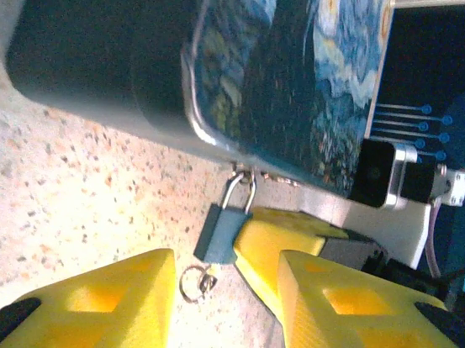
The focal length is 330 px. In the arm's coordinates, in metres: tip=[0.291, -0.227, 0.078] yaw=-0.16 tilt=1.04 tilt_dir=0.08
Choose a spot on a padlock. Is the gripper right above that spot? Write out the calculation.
Padlock: pixel (220, 231)
Spot straight below the gripper: (79, 209)
Gap right in the image ≈ 0.037 m
Gap up in the image ≈ -0.013 m
Image right, in the arm's axes = (cos(yaw), sin(yaw)) = (cos(-0.16), sin(-0.16)) = (0.987, -0.159)
Image up, in the arm's axes = (-sin(yaw), cos(yaw)) = (0.159, 0.987)
Move = gap right × image right + gap up × image up = 0.037 × (0.987, -0.159) + (-0.013) × (0.159, 0.987) = (0.034, -0.019) m
New position = tip + move = (0.291, -0.227) + (0.034, -0.019) = (0.325, -0.246) m
Length of the move = √(0.034² + (-0.019)²) = 0.039 m
Lined up (within 0.02 m)? 0.039 ≥ 0.02, so no
